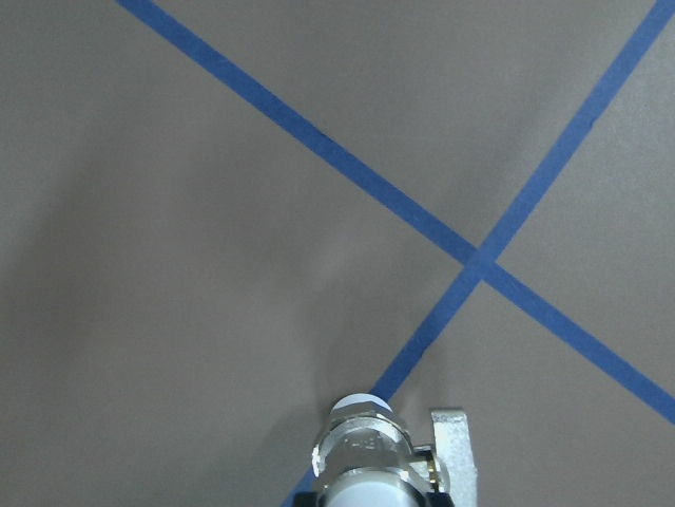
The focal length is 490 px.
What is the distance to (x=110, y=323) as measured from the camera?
0.24m

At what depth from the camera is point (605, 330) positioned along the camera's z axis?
0.759 ft

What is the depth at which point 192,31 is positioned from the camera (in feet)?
0.76

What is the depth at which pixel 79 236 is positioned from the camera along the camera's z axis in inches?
9.28

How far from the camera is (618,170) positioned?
229 millimetres

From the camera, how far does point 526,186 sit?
0.755 feet

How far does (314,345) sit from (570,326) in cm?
12.1

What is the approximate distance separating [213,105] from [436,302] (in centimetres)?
14.1

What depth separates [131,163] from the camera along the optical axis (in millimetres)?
234

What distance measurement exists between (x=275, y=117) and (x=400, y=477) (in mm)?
164

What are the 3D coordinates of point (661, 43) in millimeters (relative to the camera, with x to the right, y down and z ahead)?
(152, -99, 227)

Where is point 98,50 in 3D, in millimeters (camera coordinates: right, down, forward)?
(-114, -98, 233)

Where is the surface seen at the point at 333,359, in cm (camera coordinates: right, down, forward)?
(-0.2, 5.0, 23.5)

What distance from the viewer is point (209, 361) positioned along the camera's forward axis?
0.24m

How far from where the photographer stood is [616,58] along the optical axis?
0.23 m

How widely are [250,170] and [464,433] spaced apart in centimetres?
14.8

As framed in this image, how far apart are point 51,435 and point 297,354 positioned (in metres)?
0.13

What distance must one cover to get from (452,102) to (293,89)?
75 millimetres
